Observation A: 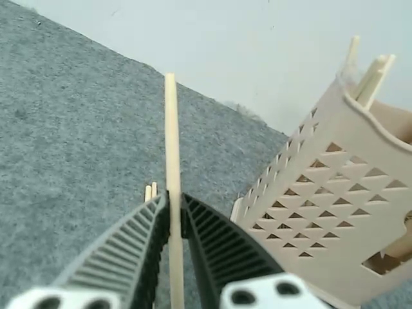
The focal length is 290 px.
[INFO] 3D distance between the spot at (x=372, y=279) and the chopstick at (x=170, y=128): 20.5 centimetres
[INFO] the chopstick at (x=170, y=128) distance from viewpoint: 15.8 centimetres
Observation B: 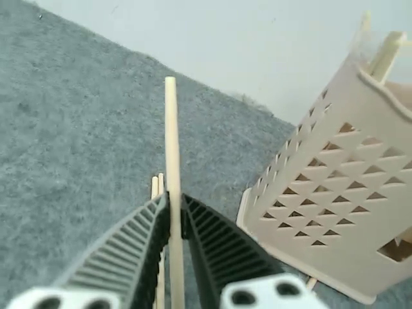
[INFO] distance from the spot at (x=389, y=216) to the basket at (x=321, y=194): 4.6 centimetres
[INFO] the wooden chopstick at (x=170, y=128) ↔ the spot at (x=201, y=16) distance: 27.0 centimetres
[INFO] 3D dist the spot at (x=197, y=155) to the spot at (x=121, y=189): 9.5 centimetres
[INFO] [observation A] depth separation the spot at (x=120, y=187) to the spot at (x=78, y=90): 6.3 centimetres
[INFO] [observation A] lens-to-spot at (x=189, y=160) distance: 32.2 centimetres
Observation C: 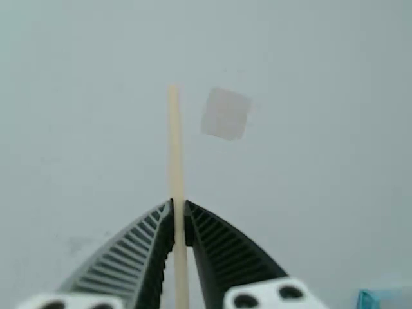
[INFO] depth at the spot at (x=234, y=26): 32.8 centimetres
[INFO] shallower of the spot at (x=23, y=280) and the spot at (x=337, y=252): The spot at (x=23, y=280)
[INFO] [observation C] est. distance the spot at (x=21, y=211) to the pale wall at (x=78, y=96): 13.0 centimetres
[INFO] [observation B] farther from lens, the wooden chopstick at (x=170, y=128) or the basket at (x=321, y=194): The basket
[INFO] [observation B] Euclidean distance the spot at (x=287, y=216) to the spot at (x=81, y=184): 16.6 centimetres
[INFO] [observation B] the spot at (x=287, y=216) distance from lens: 22.8 centimetres
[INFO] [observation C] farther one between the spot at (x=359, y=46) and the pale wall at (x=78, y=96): The spot at (x=359, y=46)
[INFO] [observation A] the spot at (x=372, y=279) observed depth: 23.3 centimetres
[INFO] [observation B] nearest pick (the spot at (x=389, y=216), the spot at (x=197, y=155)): The spot at (x=389, y=216)
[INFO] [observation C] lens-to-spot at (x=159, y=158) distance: 33.1 centimetres
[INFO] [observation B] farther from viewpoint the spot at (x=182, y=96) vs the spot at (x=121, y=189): The spot at (x=182, y=96)
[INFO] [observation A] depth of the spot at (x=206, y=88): 42.6 centimetres
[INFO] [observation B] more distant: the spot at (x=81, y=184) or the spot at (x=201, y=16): The spot at (x=201, y=16)
